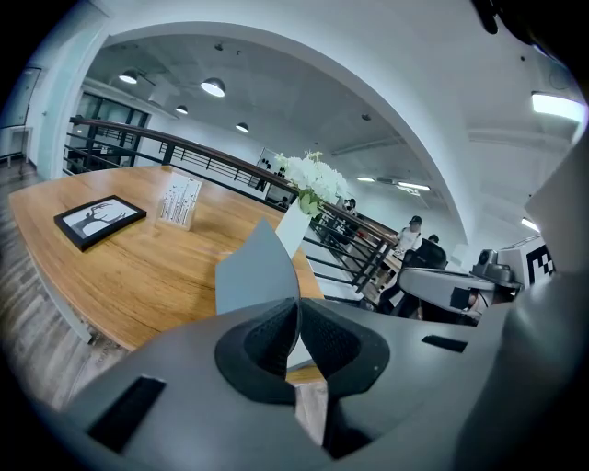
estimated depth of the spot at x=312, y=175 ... 10.0 in
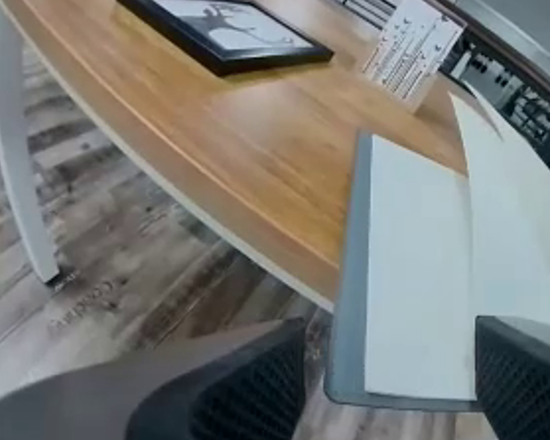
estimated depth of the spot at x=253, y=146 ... 6.9 in
